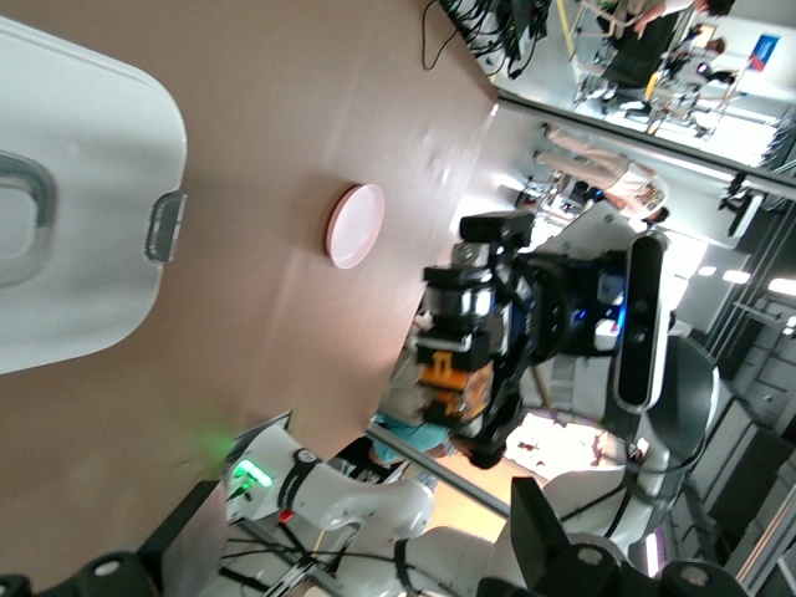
Gripper direction (vertical, image) to get away from the held switch: down.
Horizontal side of the box at (75, 187) where the fingertips appear: right
Considering only the image's vertical axis, the way the held switch lies from the box at (75, 187) is down.
The horizontal direction the held switch must move in the image to reach the box at (75, 187) is left.
